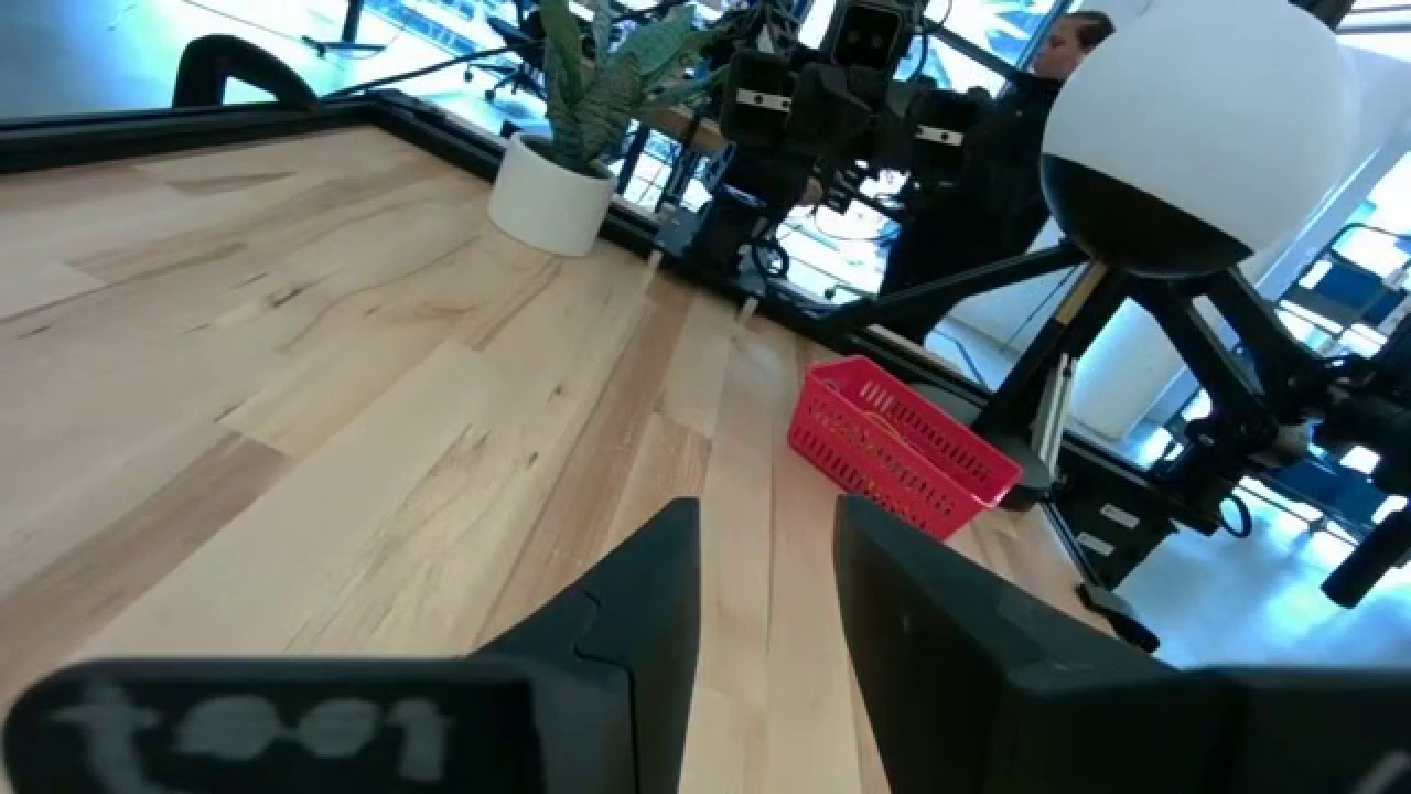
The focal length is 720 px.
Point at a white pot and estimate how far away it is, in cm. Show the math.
Location: (552, 201)
Opposite edges: (498, 176), (602, 217)
Size in the image = sqrt((602 - 498)^2 + (217 - 176)^2) = 112 px
Physical size: about 9.8 cm
Distance = focal length * physical size / size in the image = 720 * 9.8 / 112 = 63.0 cm
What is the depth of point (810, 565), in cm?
40.6
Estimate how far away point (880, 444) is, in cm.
47.6
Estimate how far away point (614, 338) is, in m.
0.54
